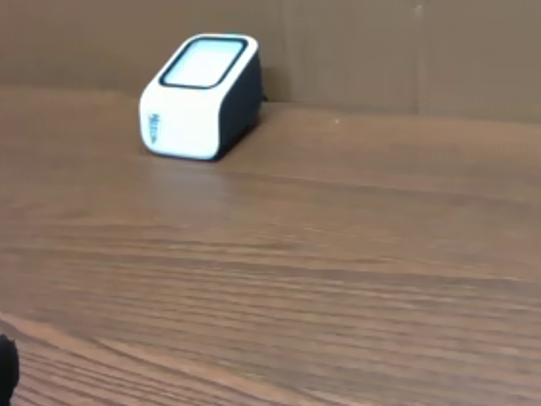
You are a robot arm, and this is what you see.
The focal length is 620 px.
The camera sees the scanner at a depth of 22.7 inches.
To fit around the scanner, the fingers should spread 5.0 inches.
